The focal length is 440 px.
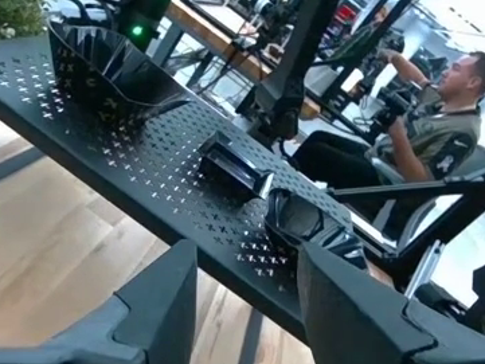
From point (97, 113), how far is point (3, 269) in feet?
0.510

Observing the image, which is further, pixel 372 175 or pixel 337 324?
pixel 372 175

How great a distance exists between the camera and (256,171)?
36.0cm

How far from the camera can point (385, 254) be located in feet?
2.853

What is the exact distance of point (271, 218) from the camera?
29.7 centimetres

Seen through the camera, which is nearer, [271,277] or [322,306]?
[322,306]

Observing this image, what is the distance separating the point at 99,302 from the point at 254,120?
1.697ft

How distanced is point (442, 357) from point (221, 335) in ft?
1.317

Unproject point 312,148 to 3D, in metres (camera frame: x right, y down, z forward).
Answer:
(0.345, -0.167, 2.214)

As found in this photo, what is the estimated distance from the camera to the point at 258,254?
11.23 inches

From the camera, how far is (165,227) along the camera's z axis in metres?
0.249

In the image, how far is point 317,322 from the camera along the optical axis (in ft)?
0.305

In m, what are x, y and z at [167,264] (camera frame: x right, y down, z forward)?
(-0.015, 0.017, 0.088)

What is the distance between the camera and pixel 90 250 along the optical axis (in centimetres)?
41.0

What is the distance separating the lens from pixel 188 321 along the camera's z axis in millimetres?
86

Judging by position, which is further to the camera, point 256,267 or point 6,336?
point 6,336

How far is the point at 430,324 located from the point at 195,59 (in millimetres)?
2790
